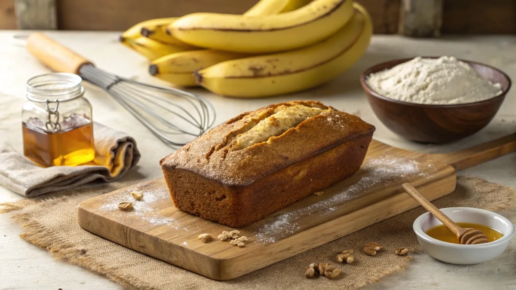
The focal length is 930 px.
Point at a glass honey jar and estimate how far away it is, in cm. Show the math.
Location: (56, 121)
Endpoints: (51, 74), (62, 164)
Apparent span = √((62 − 51)² + (164 − 74)²) = 91 px
True span ≈ 9.2 cm
Distance = focal length × true span / apparent span = 930 × 9.2 / 91 = 94.0 cm
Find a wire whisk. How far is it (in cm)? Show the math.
Location: (134, 94)
Endpoints: (18, 37), (207, 128)
Apparent span = √((207 − 18)² + (128 − 37)²) = 210 px
True span ≈ 25.6 cm
Distance = focal length × true span / apparent span = 930 × 25.6 / 210 = 113.4 cm
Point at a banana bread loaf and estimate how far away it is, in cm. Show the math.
Location: (265, 161)
Endpoints: (169, 189), (373, 127)
Apparent span = √((373 − 169)² + (189 − 127)²) = 213 px
True span ≈ 19.1 cm
Distance = focal length × true span / apparent span = 930 × 19.1 / 213 = 83.4 cm
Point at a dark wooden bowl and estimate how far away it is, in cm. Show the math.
Location: (435, 115)
Endpoints: (373, 111), (499, 107)
Apparent span = √((499 − 373)² + (111 − 107)²) = 126 px
True span ≈ 13.2 cm
Distance = focal length × true span / apparent span = 930 × 13.2 / 126 = 97.4 cm
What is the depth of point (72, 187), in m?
0.91
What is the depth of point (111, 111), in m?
1.13
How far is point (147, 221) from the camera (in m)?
0.81
